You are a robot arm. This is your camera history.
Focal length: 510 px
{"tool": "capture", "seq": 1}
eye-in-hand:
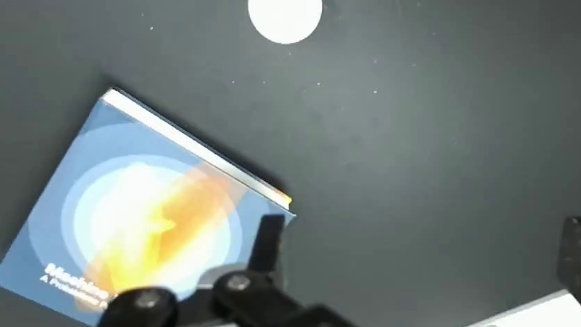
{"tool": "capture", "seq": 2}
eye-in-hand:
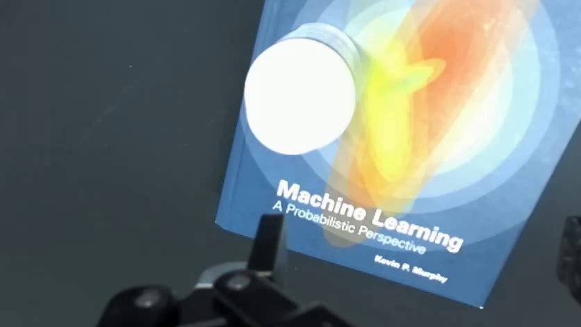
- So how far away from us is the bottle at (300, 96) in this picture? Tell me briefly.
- The camera is 224 millimeters from the bottle at (300, 96).
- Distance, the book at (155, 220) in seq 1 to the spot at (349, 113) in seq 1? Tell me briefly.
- I'd say 222 millimeters.
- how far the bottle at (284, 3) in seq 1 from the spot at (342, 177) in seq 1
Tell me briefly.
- Close to 213 millimeters.
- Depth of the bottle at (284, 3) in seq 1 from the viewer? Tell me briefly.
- That's 396 millimeters.
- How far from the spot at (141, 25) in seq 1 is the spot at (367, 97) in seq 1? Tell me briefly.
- About 222 millimeters.
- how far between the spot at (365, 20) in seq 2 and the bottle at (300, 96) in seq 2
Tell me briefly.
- The distance is about 114 millimeters.
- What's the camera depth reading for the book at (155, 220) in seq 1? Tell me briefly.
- 517 millimeters or so.
